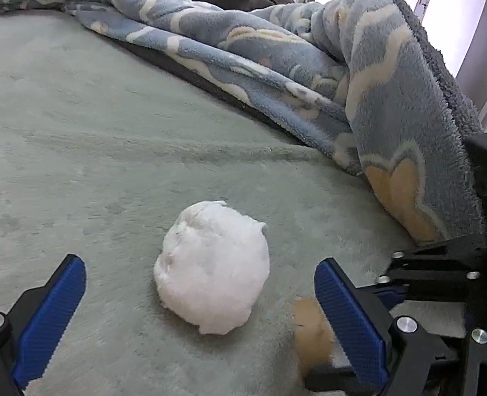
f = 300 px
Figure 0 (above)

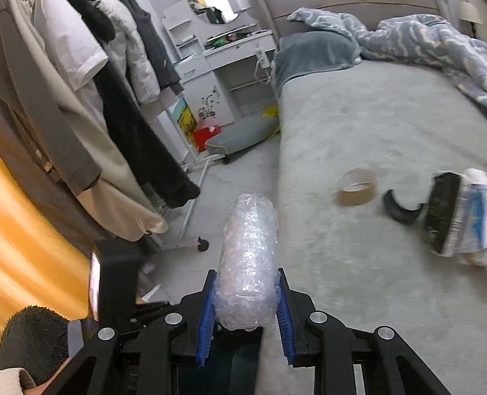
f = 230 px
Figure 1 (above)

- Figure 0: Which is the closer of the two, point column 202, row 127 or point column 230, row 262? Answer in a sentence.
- Of point column 202, row 127 and point column 230, row 262, the shallower in depth is point column 230, row 262.
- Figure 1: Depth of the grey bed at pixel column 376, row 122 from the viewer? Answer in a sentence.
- The estimated depth of the grey bed at pixel column 376, row 122 from the camera is 37.3 centimetres.
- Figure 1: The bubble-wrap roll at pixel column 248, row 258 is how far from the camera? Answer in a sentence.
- In camera coordinates, the bubble-wrap roll at pixel column 248, row 258 has a depth of 9.9 centimetres.
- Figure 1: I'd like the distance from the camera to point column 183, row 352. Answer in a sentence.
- The picture puts point column 183, row 352 at a depth of 5.8 centimetres.
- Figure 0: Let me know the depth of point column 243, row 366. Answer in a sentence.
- The distance from the camera to point column 243, row 366 is 16.0 centimetres.
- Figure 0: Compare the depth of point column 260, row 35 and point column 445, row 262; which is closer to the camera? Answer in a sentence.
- From the camera's viewpoint, the closer of point column 260, row 35 and point column 445, row 262 is point column 445, row 262.
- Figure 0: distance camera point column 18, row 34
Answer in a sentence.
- Seen from the camera, point column 18, row 34 lies at a depth of 41.6 centimetres.
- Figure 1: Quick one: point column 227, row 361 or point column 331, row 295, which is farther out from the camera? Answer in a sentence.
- In terms of distance to the camera, between point column 331, row 295 and point column 227, row 361 the larger belongs to point column 227, row 361.
